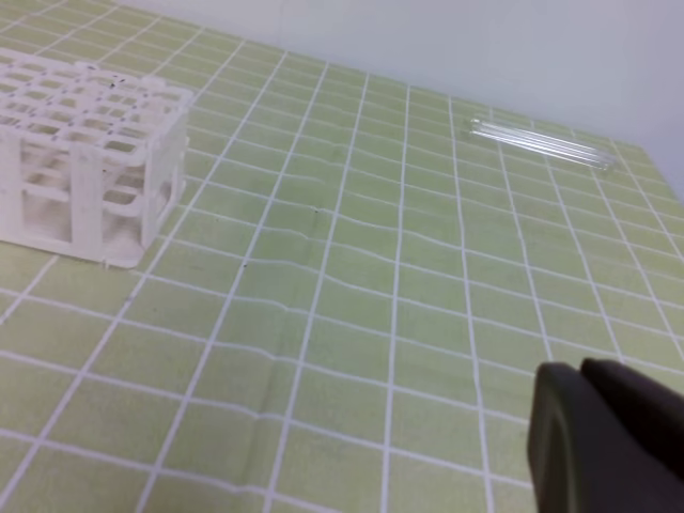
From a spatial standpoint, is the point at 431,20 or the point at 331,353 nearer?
the point at 331,353

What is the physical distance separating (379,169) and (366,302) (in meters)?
0.194

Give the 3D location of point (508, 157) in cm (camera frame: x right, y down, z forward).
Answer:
(17.8, -11.7, 65.2)

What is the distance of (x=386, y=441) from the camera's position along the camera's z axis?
12.29 inches

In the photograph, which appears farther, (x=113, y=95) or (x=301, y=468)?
(x=113, y=95)

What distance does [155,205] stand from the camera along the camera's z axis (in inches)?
14.97

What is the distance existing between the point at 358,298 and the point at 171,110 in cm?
15.8

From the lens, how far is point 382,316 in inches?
15.39

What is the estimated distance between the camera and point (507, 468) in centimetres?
31.9

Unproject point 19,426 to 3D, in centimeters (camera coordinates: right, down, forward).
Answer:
(-12.8, 6.3, 27.0)

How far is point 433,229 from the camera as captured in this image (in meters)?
0.495

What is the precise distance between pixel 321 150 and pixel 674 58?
0.441 m

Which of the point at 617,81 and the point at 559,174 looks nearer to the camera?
the point at 559,174

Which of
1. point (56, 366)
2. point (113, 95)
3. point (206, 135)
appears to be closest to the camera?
point (56, 366)

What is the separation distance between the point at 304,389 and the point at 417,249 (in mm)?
175

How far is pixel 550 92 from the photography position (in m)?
0.761

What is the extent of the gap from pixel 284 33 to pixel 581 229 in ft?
1.355

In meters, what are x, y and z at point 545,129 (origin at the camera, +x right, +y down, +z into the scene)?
(0.246, -0.166, 0.747)

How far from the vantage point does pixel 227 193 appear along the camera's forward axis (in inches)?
18.19

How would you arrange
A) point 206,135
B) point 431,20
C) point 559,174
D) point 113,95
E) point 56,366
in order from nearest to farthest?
point 56,366, point 113,95, point 206,135, point 559,174, point 431,20

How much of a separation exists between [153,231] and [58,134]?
82mm

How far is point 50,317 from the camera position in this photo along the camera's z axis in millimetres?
323

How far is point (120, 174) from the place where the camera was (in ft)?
1.153
